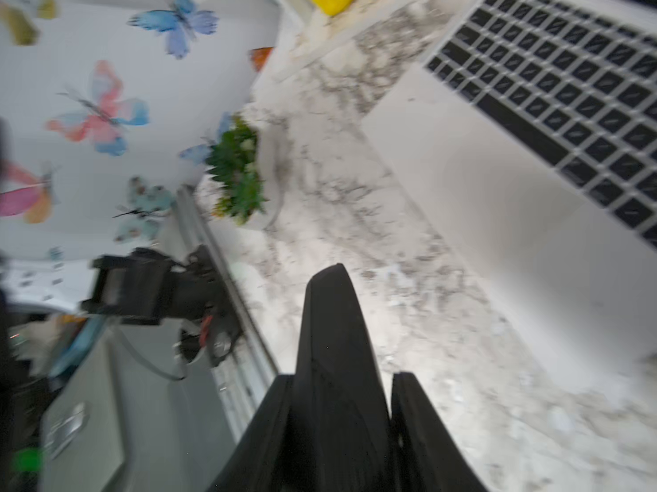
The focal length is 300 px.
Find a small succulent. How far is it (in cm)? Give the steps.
Location: (232, 164)
Endpoints: (209, 173), (256, 167)
Apparent size = √((256 - 209)² + (173 - 167)²) = 47 px
Physical size ≈ 6.9 cm
Depth = focal length × physical size / apparent size = 300 × 6.9 / 47 = 44.0 cm
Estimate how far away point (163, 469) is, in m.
0.430
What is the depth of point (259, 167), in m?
0.422
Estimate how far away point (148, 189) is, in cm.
63.6
